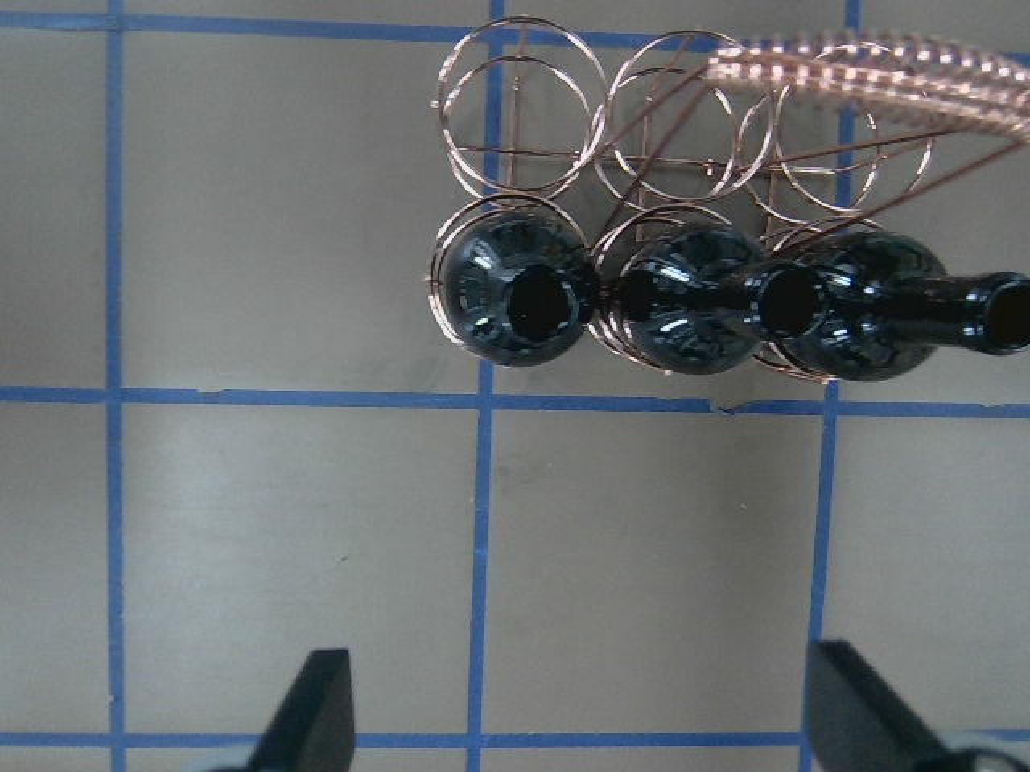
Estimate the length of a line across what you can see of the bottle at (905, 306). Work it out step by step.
Actual size ≈ 6.0 cm
Edges: (905, 237), (905, 370)
Size in the image = 370 − 237 = 133 px
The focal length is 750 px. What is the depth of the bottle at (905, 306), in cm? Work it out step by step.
Depth = focal length × actual size / size in the image = 750 × 6.0 / 133 = 33.8 cm
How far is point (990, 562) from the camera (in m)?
0.534
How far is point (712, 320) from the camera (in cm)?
31.4
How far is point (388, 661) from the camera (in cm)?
51.8
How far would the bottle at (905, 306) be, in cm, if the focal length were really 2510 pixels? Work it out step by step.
Depth = focal length × actual size / size in the image = 2510 × 6.0 / 133 = 113.2 cm
